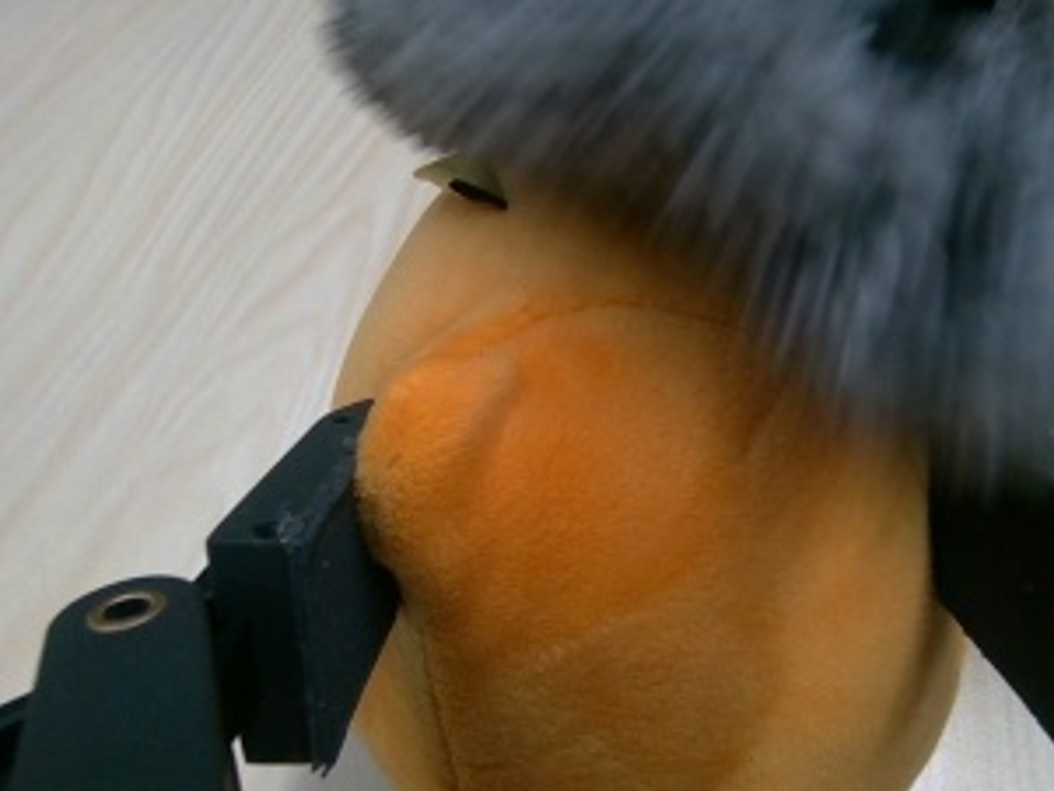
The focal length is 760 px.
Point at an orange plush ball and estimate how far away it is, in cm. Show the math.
Pixel: (674, 645)
Opposite edges: (364, 504), (927, 495)
Size in the image = √((927 − 364)² + (504 − 495)²) = 563 px
Physical size ≈ 6.0 cm
Distance = focal length × physical size ÷ size in the image = 760 × 6.0 ÷ 563 = 8.1 cm
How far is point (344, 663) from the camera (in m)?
0.074
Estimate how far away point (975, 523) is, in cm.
8.3
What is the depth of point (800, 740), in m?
0.077
